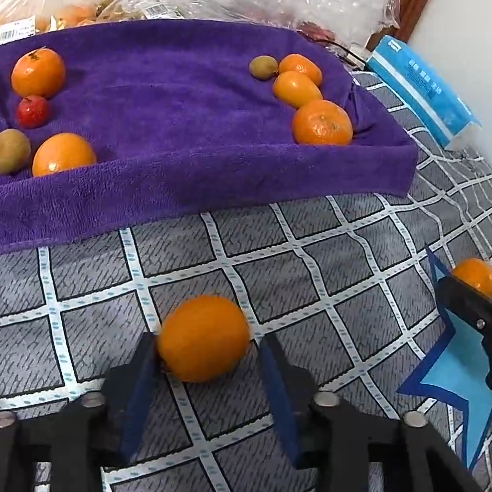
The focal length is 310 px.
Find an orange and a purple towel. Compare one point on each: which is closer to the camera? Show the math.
Orange: pixel (204, 336), depth ≈ 10.4 cm
Purple towel: pixel (184, 134), depth ≈ 18.3 cm
Depths: 10.4 < 18.3
Closer: orange
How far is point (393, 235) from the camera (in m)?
0.176
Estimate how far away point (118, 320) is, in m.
0.128
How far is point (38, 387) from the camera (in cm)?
10.6
